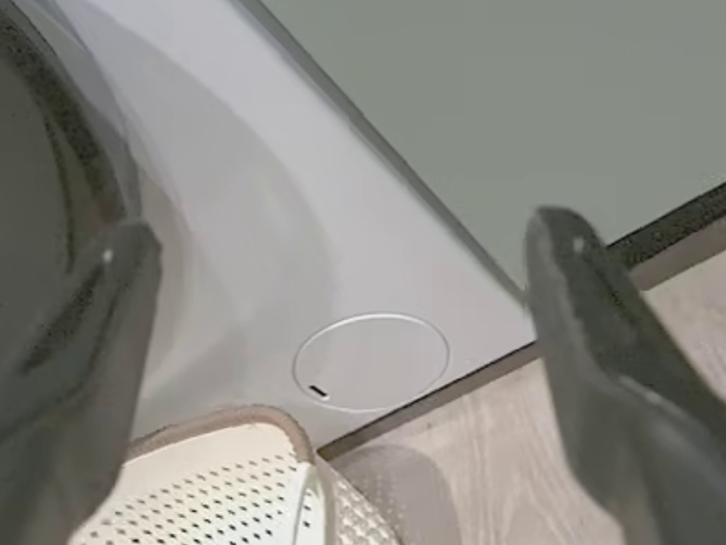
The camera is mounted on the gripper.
Q1. If I'm looking through this camera, how far away is pixel (41, 37)? No need to be exact. Spell it out.
A1. Four hundred thirteen millimetres

Q2. If I'm looking through this camera, how far away is pixel (421, 377)? No need to be exact. Spell it out.
A2. Six hundred sixty-five millimetres

Q3. If I'm looking through this camera, how far away is pixel (326, 311)? No need to be exact. Spell it out.
A3. Six hundred one millimetres

Q4. If I'm looking through this camera, how far away is pixel (222, 136)? No need to be exact. Spell it out.
A4. Four hundred eighty-seven millimetres

Q5. If I'm looking through this camera, how far away is pixel (364, 150)? No need to be exact. Spell it out.
A5. Five hundred eight millimetres

Q6. If I'm looking through this camera, how far away is pixel (286, 522)? No need to be exact. Spell it out.
A6. Five hundred nineteen millimetres

